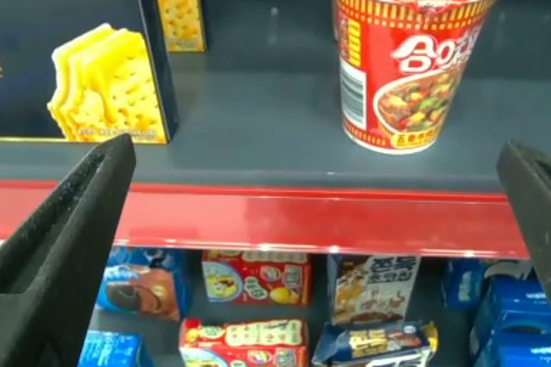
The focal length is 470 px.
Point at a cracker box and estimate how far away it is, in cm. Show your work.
Location: (245, 351)
Edges: (181, 349), (306, 349)
Apparent size = 306 − 181 = 125 px
Actual size ≈ 15.2 cm
Depth = focal length × actual size ÷ apparent size = 470 × 15.2 ÷ 125 = 57.2 cm
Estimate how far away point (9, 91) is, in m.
0.29
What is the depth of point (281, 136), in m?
0.32
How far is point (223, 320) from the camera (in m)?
0.66
